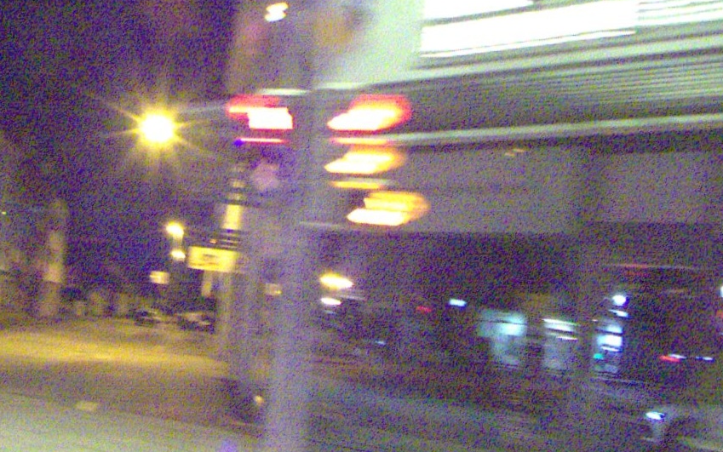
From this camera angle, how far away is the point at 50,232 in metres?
68.2

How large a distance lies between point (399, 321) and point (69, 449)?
922 centimetres

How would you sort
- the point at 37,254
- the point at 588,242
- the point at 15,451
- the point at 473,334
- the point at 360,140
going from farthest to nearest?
the point at 37,254
the point at 473,334
the point at 588,242
the point at 15,451
the point at 360,140

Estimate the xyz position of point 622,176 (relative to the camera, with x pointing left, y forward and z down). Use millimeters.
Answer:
(-2345, 8391, -401)

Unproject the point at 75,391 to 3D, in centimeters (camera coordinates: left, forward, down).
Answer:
(491, 1372, 270)

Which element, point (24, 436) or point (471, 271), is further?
point (471, 271)

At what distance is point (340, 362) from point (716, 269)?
8.82 m

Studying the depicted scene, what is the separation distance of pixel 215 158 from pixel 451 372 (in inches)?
186

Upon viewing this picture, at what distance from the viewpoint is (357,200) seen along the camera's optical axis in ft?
17.3

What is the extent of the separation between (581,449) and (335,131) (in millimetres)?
4230

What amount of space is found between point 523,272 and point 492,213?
610 cm

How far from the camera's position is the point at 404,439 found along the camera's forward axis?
916 centimetres

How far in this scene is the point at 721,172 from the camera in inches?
316

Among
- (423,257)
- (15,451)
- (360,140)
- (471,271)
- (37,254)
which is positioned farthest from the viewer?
(37,254)

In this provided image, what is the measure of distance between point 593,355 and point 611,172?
64.7 inches

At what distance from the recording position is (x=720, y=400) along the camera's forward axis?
23.8 ft

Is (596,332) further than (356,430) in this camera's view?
No

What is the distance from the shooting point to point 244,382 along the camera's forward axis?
17.0 m

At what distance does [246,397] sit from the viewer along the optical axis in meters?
15.2

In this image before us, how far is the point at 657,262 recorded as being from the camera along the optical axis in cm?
818

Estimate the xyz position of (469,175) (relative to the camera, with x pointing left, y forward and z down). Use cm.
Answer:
(-107, 913, -48)

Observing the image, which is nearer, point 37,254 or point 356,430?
point 356,430

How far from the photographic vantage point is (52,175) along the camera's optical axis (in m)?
69.6
